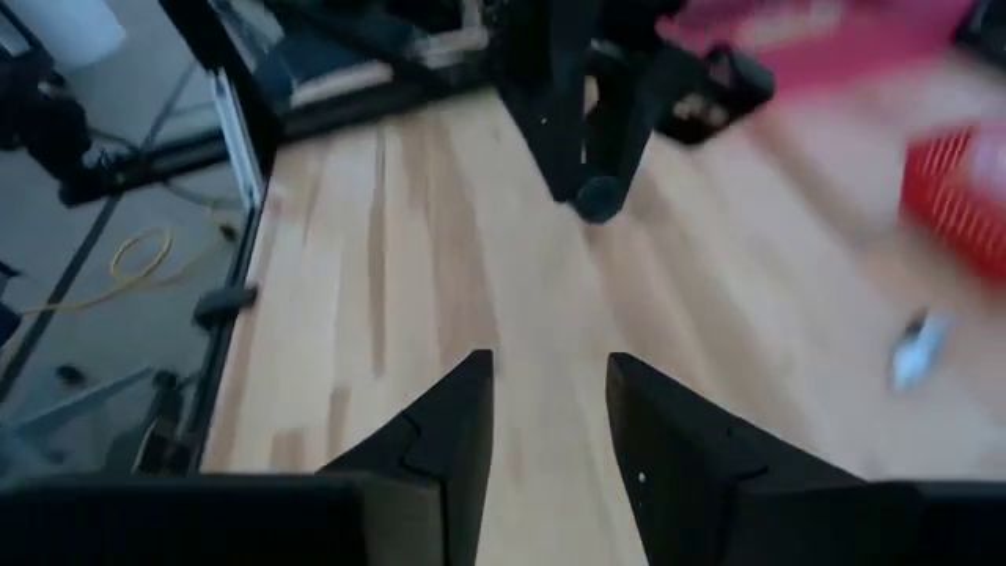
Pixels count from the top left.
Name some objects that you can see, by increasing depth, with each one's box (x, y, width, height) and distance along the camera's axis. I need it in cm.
1. small silver object: [891, 311, 62, 80]; 30.4 cm
2. yellow cable: [20, 226, 203, 90]; 196.3 cm

